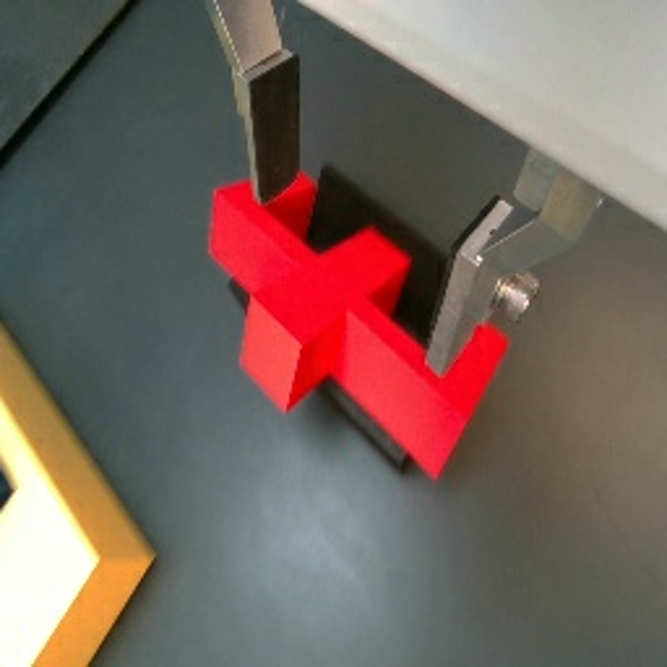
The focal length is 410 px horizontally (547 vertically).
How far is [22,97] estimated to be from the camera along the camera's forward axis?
13.97 inches

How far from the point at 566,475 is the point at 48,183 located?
0.42 meters

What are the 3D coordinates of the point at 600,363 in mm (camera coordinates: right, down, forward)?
(159, 12, 233)

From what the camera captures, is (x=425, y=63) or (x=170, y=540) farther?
(x=170, y=540)

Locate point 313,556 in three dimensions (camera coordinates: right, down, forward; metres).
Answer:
(-0.007, 0.094, 0.233)

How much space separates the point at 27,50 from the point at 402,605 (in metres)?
0.44

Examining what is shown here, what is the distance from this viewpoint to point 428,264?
0.23m

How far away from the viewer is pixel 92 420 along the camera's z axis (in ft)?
0.92

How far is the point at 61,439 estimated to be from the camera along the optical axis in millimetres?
256

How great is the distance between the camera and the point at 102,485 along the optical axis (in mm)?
255

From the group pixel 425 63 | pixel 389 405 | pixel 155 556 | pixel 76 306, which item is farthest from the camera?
pixel 76 306

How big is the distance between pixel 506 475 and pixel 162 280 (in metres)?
0.25

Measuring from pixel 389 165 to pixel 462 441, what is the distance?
0.15m

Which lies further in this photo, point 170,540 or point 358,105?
point 358,105

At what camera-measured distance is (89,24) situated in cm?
36.9

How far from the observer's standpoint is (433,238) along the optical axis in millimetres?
272

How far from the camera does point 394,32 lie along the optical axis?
7.4 centimetres

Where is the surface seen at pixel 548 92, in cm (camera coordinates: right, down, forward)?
(3.3, -2.7, 6.1)

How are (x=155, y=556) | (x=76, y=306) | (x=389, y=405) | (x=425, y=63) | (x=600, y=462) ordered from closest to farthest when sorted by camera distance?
(x=425, y=63) < (x=389, y=405) < (x=600, y=462) < (x=155, y=556) < (x=76, y=306)

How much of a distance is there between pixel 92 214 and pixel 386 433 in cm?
27.7

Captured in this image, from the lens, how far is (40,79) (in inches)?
14.13

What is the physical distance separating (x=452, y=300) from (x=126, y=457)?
0.24m
